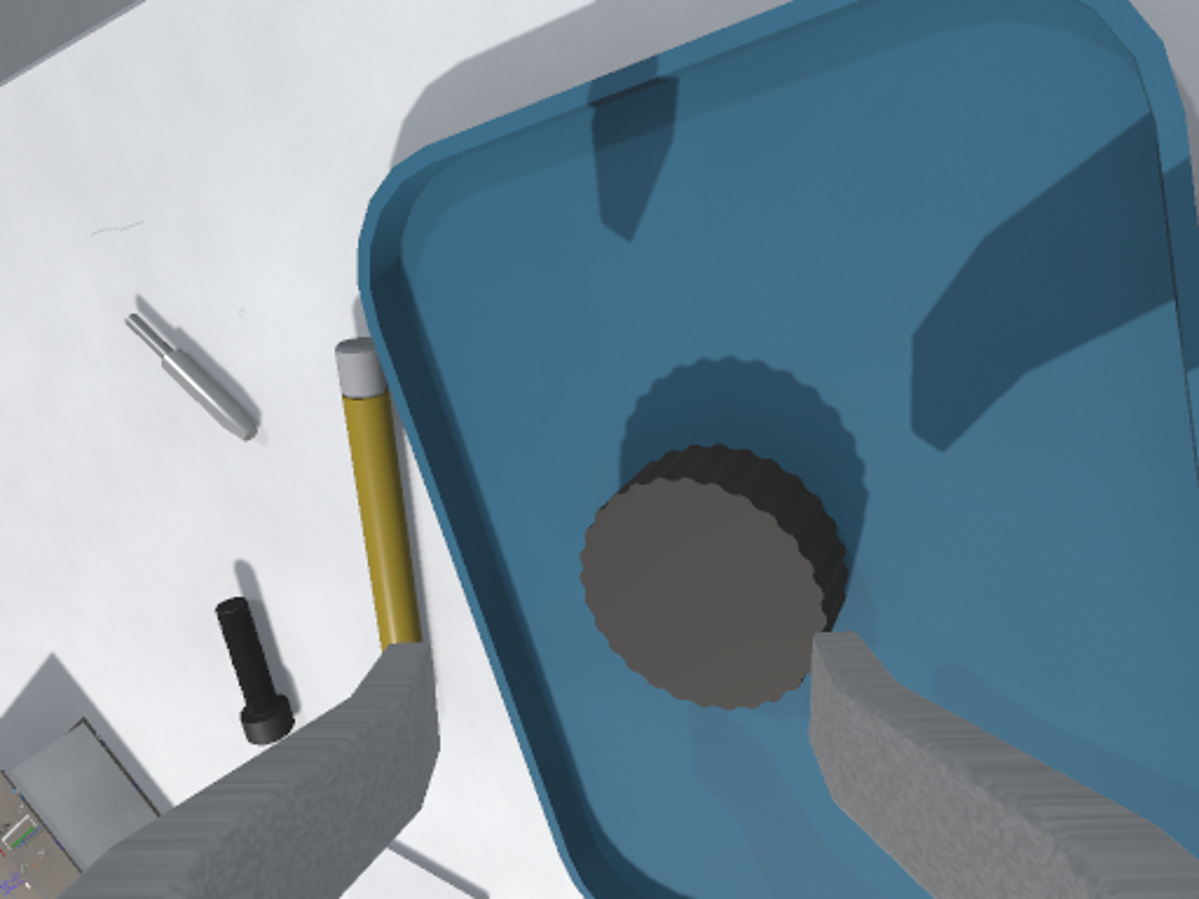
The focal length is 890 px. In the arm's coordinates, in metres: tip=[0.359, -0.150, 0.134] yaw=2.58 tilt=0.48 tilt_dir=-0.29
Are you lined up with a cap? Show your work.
Cap: pixel (715, 577)
Where the gripper would land: (700, 589)
Error right in the image ≈ 0.002 m
Error up in the image ≈ 0.004 m
Image right, in the arm's axes = (cos(yaw), sin(yaw)) = (cos(2.58), sin(2.58)) = (-0.846, 0.533)
Image up, in the arm's axes = (-sin(yaw), cos(yaw)) = (-0.533, -0.846)
Move = error right * image right + error up * image up = 0.002 * (-0.846, 0.533) + 0.004 * (-0.533, -0.846) = (-0.004, -0.002) m
Goal = tip + move = (0.359, -0.150) + (-0.004, -0.002) = (0.355, -0.152) m
Length of the move = sqrt((-0.004)^2 + (-0.002)^2) = 0.004 m
Lined up (within 0.02 m)? 0.004 < 0.02, so yes
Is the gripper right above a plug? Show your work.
Plug: pixel (195, 382)
Where the gripper would land: (700, 589)
Error right in the image ≈ -0.157 m
Error up in the image ≈ 0.020 m
Image right, in the arm's axes = (cos(yaw), sin(yaw)) = (cos(2.58), sin(2.58)) = (-0.846, 0.533)
Image up, in the arm's axes = (-sin(yaw), cos(yaw)) = (-0.533, -0.846)
Move = error right * image right + error up * image up = -0.157 * (-0.846, 0.533) + 0.020 * (-0.533, -0.846) = (0.122, -0.101) m
Goal = tip + move = (0.359, -0.150) + (0.122, -0.101) = (0.481, -0.251) m
Length of the move = sqrt(0.122^2 + (-0.101)^2) = 0.158 m
Lined up (within 0.02 m)? 0.158 >= 0.02, so no
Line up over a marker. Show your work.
Marker: pixel (378, 490)
Where the gripper would land: (700, 589)
Error right in the image ≈ -0.091 m
Error up in the image ≈ 0.000 m
Image right, in the arm's axes = (cos(yaw), sin(yaw)) = (cos(2.58), sin(2.58)) = (-0.846, 0.533)
Image up, in the arm's axes = (-sin(yaw), cos(yaw)) = (-0.533, -0.846)
Move = error right * image right + error up * image up = -0.091 * (-0.846, 0.533) + 0.000 * (-0.533, -0.846) = (0.077, -0.049) m
Goal = tip + move = (0.359, -0.150) + (0.077, -0.049) = (0.436, -0.199) m
Length of the move = sqrt(0.077^2 + (-0.049)^2) = 0.091 m
Lined up before moving (within 0.02 m)? 0.091 >= 0.02, so no
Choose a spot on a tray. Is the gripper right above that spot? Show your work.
Tray: pixel (851, 338)
Where the gripper would land: (700, 589)
Error right in the image ≈ 0.021 m
Error up in the image ≈ 0.049 m
Image right, in the arm's axes = (cos(yaw), sin(yaw)) = (cos(2.58), sin(2.58)) = (-0.846, 0.533)
Image up, in the arm's axes = (-sin(yaw), cos(yaw)) = (-0.533, -0.846)
Move = error right * image right + error up * image up = 0.021 * (-0.846, 0.533) + 0.049 * (-0.533, -0.846) = (-0.044, -0.030) m
Goal = tip + move = (0.359, -0.150) + (-0.044, -0.030) = (0.315, -0.180) m
Length of the move = sqrt((-0.044)^2 + (-0.030)^2) = 0.053 m
Lined up (within 0.02 m)? 0.053 >= 0.02, so no
